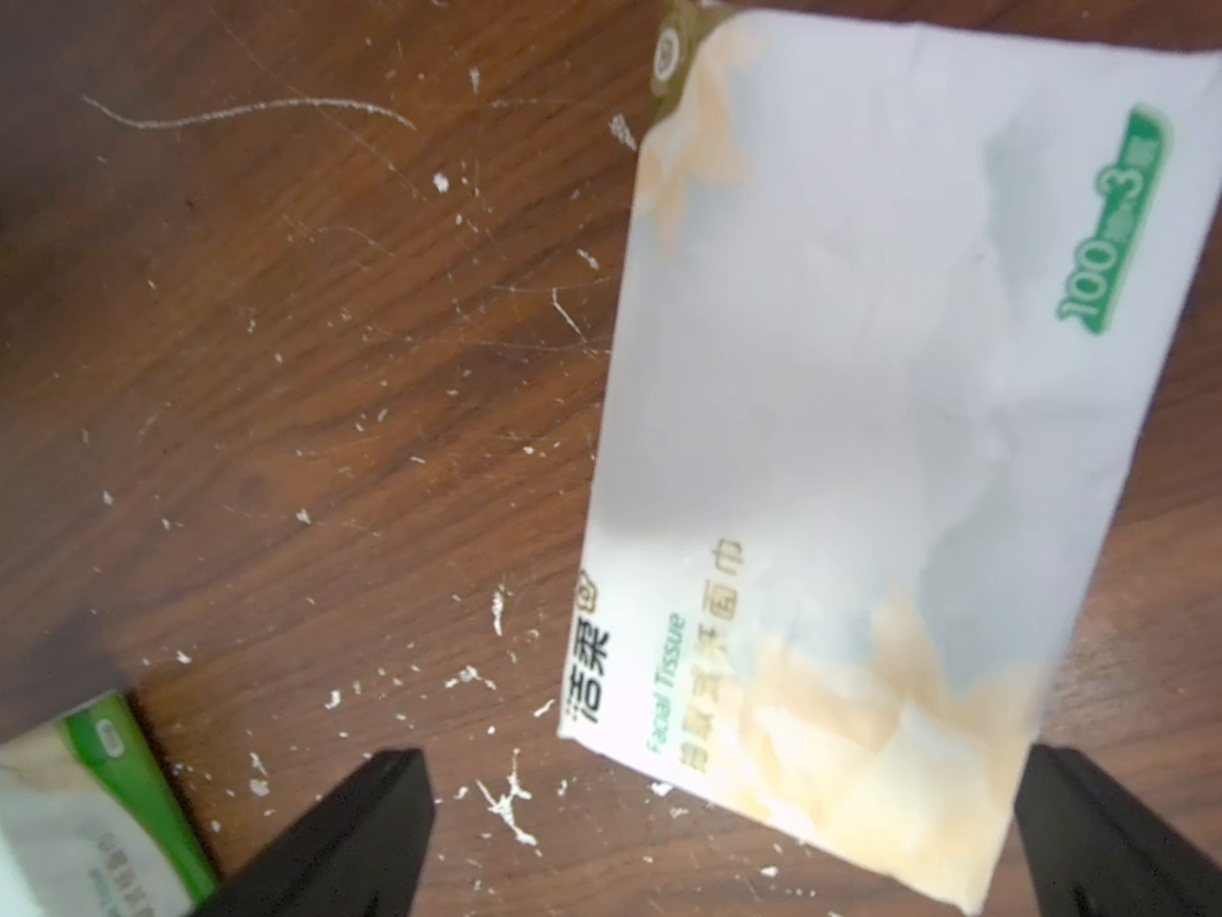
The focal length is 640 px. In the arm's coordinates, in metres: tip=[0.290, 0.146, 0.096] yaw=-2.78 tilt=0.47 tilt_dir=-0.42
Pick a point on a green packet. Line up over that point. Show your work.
Green packet: at (45, 856)
Spot straight below the gripper: (809, 587)
Error right in the picture ≈ -0.276 m
Error up in the picture ≈ -0.123 m
Picture right, in the arm's axes = (cos(yaw), sin(yaw)) = (cos(-2.78), sin(-2.78)) = (-0.935, -0.354)
Picture up, in the arm's axes = (-sin(yaw), cos(yaw)) = (0.354, -0.935)
Move = error right × picture right + error up × picture up = -0.276 × (-0.935, -0.354) + (-0.123) × (0.354, -0.935) = (0.215, 0.213) m
New position = tip + move = (0.290, 0.146) + (0.215, 0.213) = (0.505, 0.359) m
Length of the move = √(0.215² + 0.213²) = 0.303 m
Lined up already (within 0.02 m)? 0.303 ≥ 0.02, so no
